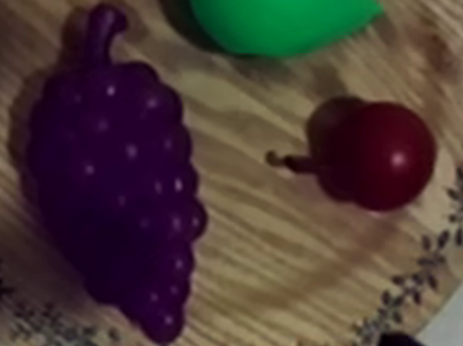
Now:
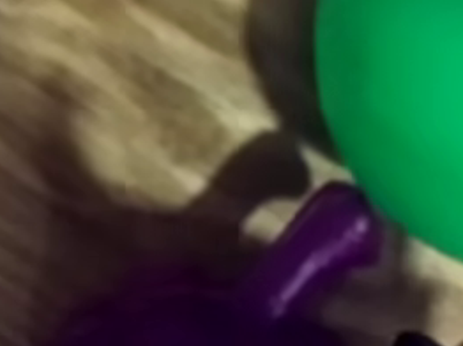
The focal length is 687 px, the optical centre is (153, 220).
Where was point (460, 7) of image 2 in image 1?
out of view
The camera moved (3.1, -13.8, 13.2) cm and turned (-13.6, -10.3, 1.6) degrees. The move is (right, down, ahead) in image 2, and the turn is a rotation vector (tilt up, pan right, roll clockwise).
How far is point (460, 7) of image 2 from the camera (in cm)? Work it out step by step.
In image 1: out of view, so can't triangulate
Estimated depth ≈ 7.8 cm
